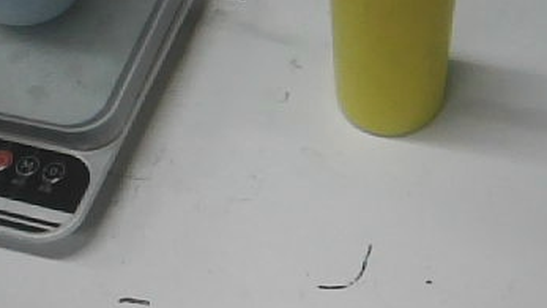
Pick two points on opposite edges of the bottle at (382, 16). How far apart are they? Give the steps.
Real span ≈ 5.7 cm
Edges: (333, 16), (451, 16)
Span in pixels = 451 - 333 = 118 px
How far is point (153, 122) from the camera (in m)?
0.441
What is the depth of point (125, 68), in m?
0.413
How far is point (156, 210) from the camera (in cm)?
41.5
